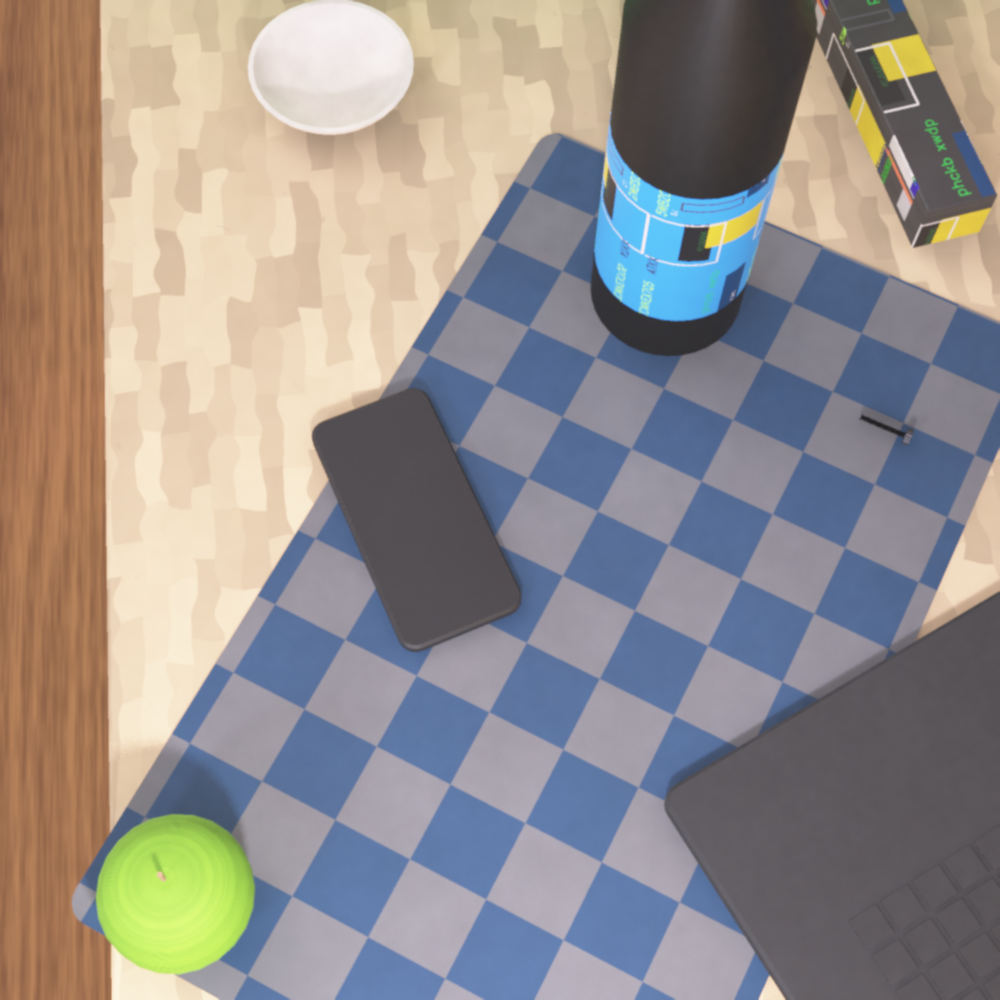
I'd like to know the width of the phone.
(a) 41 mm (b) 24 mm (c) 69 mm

(c) 69 mm

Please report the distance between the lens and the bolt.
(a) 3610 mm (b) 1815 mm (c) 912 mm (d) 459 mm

(c) 912 mm

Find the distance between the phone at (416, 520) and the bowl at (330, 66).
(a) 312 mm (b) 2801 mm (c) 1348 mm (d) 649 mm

(a) 312 mm

